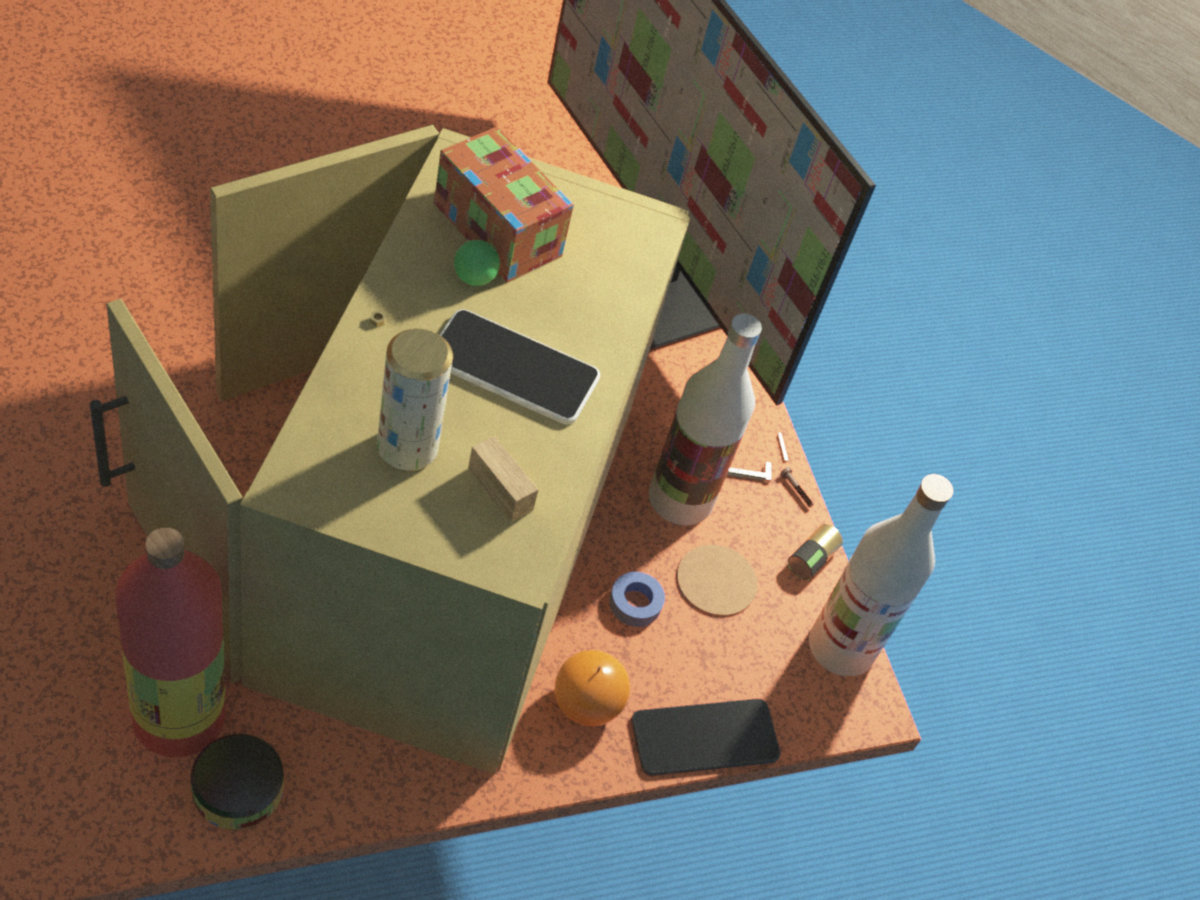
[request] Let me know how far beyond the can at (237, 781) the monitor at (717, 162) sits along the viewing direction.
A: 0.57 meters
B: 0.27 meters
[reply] B
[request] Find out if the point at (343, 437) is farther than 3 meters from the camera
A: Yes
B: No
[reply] B
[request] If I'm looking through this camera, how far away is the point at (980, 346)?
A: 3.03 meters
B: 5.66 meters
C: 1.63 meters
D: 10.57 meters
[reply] A
